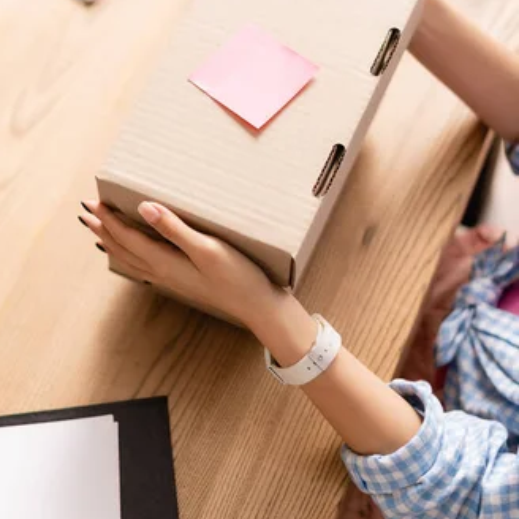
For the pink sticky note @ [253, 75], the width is 0.078 metres.
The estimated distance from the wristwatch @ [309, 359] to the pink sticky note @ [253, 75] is 0.226 metres.
